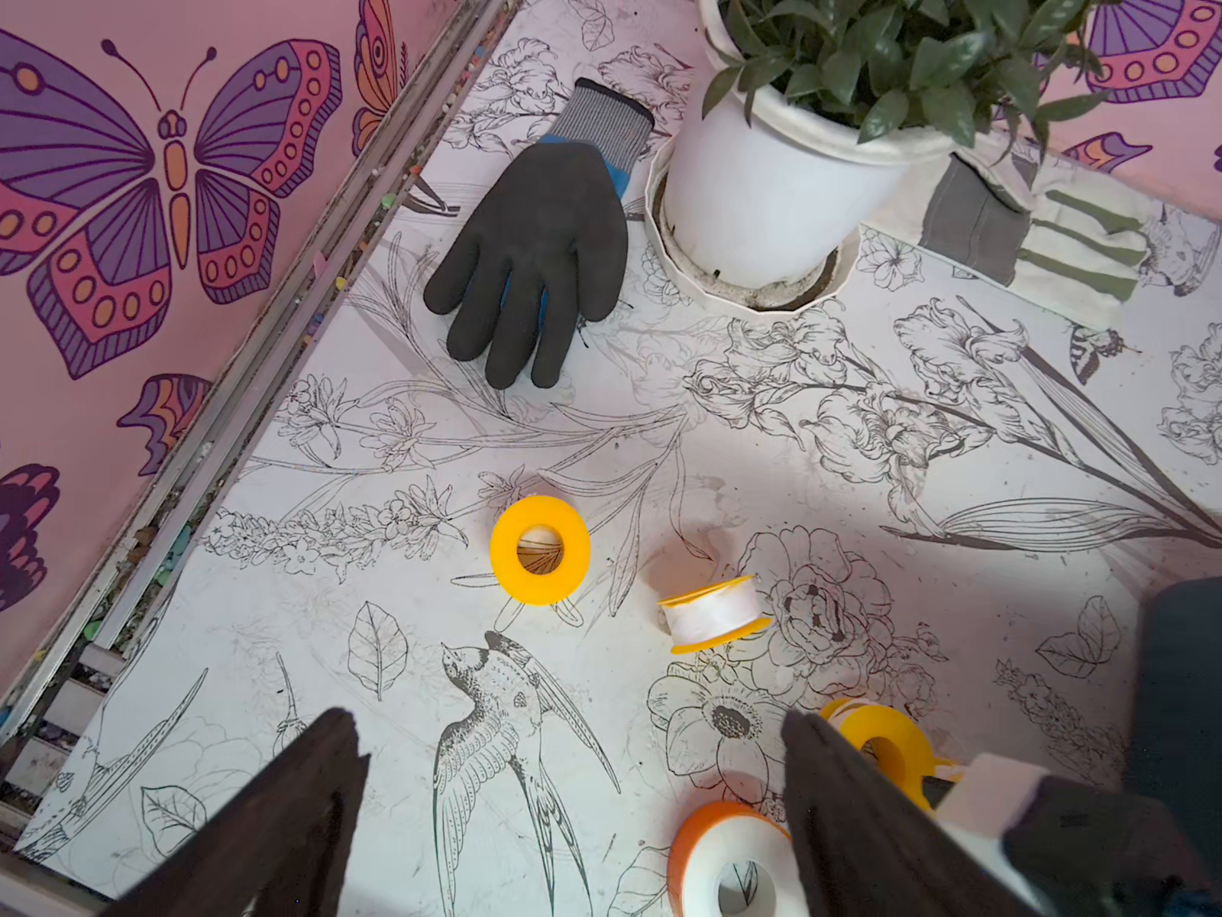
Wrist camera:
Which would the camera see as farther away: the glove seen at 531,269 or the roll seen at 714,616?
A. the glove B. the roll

A

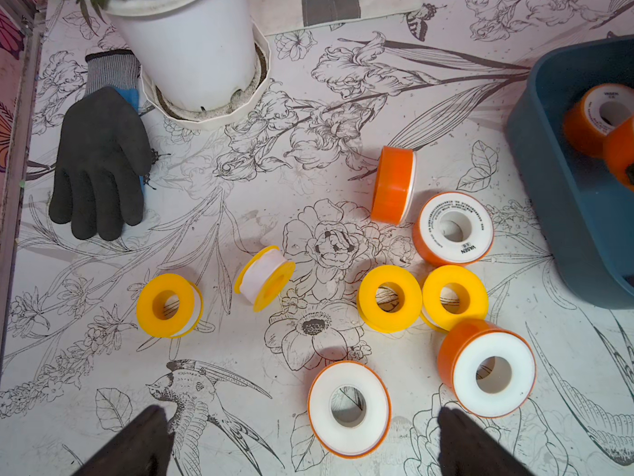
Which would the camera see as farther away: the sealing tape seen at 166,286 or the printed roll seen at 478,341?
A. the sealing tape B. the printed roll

A

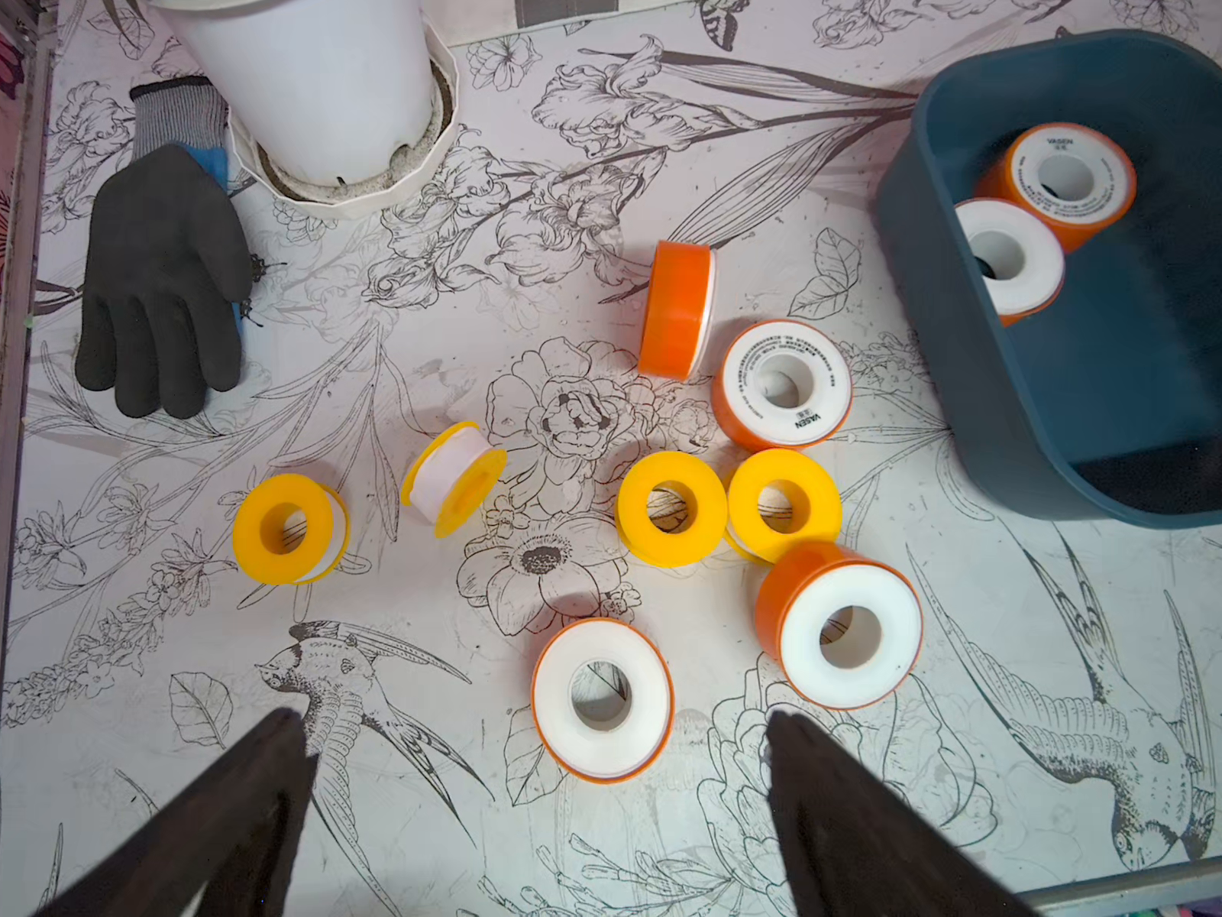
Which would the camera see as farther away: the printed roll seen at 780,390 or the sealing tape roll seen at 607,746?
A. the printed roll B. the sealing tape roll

A

